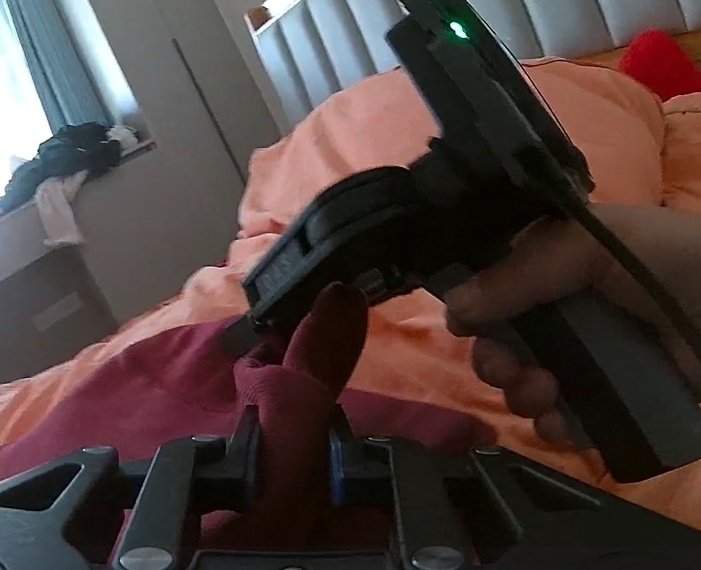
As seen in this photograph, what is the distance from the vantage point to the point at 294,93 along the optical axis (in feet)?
5.04

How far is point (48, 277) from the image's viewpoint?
2.06m

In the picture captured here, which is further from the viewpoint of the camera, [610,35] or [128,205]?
[128,205]

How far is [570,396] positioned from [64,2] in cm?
261.6

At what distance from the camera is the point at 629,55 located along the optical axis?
67.2cm

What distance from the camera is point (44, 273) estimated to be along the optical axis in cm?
203.9

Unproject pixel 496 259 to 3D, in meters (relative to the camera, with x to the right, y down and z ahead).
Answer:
(0.055, -0.010, 0.180)

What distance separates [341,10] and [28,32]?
179.9 cm

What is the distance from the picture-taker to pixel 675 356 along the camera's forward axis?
0.481ft

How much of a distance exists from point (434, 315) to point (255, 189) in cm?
66.5

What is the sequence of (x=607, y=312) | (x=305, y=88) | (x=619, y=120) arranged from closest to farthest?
(x=607, y=312), (x=619, y=120), (x=305, y=88)

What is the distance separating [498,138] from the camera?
12.1 cm

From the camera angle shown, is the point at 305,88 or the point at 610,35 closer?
the point at 610,35

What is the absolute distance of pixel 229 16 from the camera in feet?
6.55

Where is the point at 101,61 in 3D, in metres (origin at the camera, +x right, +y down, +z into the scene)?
(-1.081, -1.016, 1.857)

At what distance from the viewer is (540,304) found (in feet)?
0.53

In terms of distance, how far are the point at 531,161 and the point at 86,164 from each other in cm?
189.6

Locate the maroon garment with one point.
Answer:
[155,391]
